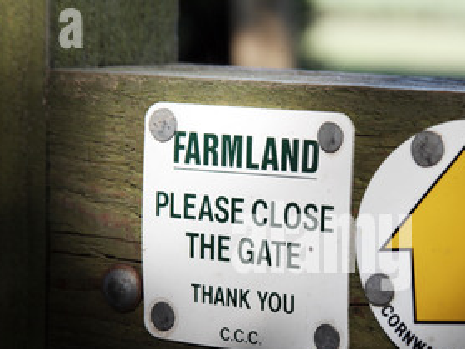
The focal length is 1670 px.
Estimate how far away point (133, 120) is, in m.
0.530
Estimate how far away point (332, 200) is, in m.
0.500
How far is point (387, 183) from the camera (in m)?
0.493
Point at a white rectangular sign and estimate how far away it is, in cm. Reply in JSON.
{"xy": [246, 230], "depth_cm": 51.4}
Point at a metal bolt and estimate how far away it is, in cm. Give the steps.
Position in the image: (122, 288)
Endpoints: (117, 265), (128, 311)
Size in the image = √((128 − 117)² + (311 − 265)²) = 47 px
Physical size ≈ 1.5 cm
Depth = focal length × physical size / size in the image = 1670 × 1.5 / 47 = 53.3 cm
